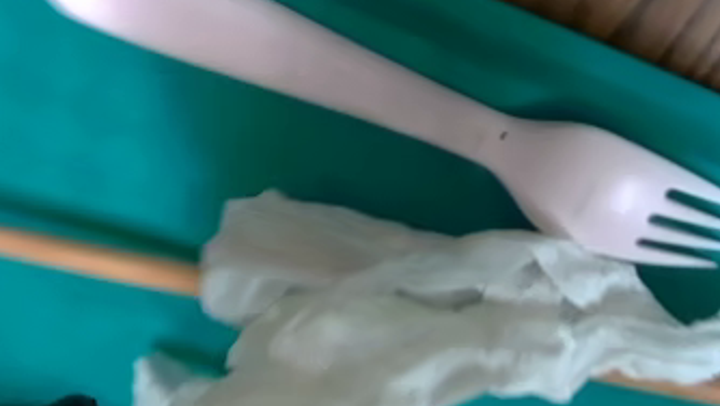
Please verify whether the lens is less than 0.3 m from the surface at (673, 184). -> yes
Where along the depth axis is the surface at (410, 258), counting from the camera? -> 0.145 m
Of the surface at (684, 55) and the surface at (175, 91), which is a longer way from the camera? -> the surface at (175, 91)
